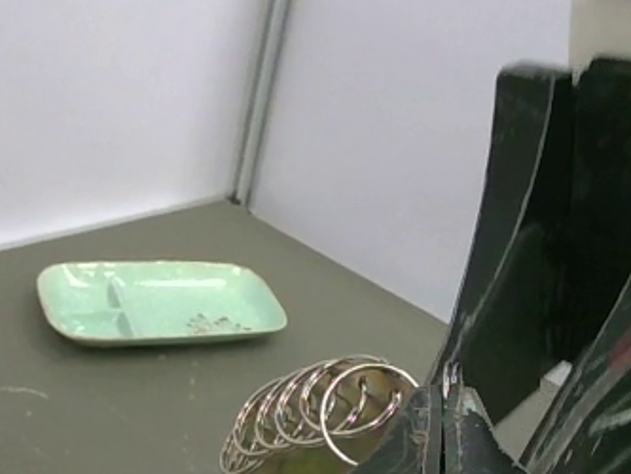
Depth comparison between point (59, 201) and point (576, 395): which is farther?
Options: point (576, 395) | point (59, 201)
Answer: point (59, 201)
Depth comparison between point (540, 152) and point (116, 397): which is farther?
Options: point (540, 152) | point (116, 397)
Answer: point (116, 397)
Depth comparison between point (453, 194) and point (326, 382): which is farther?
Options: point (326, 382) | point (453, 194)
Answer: point (453, 194)
